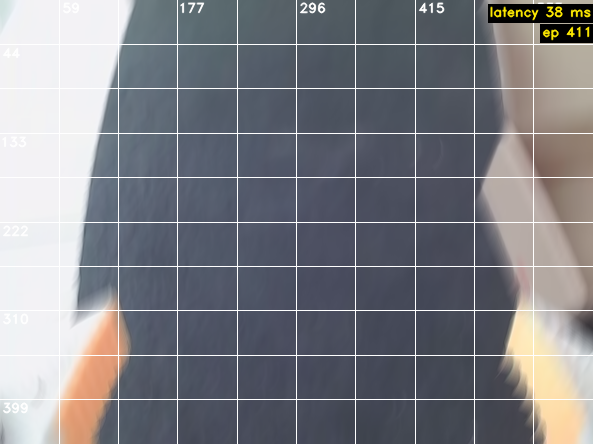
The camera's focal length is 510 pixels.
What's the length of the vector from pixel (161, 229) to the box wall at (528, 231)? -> 0.276 meters
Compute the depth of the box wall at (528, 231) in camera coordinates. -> 0.318 meters
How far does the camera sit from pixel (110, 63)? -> 0.487 meters
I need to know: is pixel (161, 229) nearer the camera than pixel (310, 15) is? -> Yes
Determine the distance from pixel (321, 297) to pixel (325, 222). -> 0.059 meters
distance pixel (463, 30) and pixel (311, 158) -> 0.226 meters
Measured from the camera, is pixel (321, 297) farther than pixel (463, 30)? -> No
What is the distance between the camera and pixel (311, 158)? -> 0.414 meters
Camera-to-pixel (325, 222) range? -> 0.388 meters
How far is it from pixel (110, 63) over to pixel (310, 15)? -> 0.224 meters
